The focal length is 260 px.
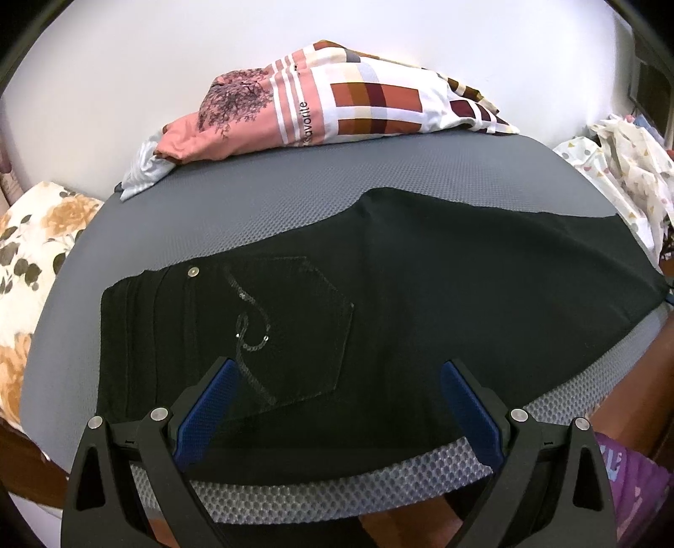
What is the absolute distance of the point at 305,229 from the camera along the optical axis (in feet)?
0.79

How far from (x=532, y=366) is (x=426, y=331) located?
94 millimetres

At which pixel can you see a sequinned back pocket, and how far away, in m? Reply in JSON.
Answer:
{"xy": [291, 325], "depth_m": 0.177}

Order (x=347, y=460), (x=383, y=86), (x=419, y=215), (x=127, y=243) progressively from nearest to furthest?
(x=347, y=460) < (x=419, y=215) < (x=127, y=243) < (x=383, y=86)

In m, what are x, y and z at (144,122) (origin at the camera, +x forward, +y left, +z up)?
(0.403, 0.475, 0.400)

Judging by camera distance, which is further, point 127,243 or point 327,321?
point 127,243

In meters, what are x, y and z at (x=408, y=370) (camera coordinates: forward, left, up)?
(0.159, -0.046, -0.056)

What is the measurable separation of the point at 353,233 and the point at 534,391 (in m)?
0.20

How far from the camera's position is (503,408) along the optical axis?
0.07m

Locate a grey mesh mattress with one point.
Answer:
(270, 202)

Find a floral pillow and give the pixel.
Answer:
[30,253]

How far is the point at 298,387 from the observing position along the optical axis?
153 millimetres

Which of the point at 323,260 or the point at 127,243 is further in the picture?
the point at 127,243

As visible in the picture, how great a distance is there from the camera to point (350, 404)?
147 millimetres

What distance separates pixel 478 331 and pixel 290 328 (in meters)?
0.14

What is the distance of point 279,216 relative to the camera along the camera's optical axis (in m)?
0.29

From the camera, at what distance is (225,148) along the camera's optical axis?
0.38m

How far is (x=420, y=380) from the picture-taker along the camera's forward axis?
0.15 meters

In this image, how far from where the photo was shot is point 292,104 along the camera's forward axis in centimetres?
34.8

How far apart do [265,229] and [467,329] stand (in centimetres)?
22.7
